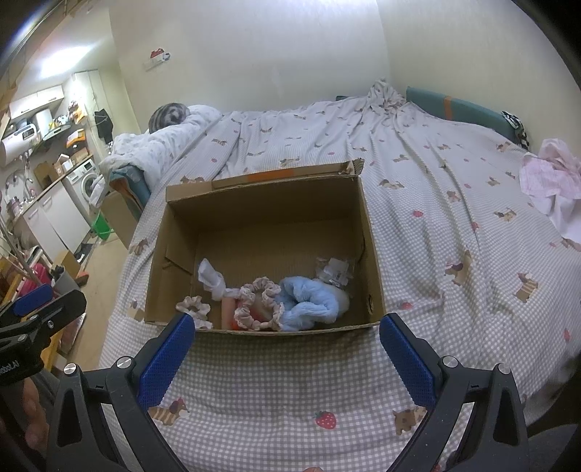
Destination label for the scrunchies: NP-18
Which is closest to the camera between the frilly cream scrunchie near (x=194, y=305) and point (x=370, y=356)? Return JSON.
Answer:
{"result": "point (x=370, y=356)"}
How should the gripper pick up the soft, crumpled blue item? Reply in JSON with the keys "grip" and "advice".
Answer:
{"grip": "gentle pinch", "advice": "Grasp a raised fold and lift slowly straight up so it doesn't drag the neighbouring items along."}
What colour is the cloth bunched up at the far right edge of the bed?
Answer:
Pale pink
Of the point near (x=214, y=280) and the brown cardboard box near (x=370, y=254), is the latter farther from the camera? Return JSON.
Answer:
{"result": false}
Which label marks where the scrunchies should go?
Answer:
NP-18
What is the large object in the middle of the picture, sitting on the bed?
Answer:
An open cardboard box
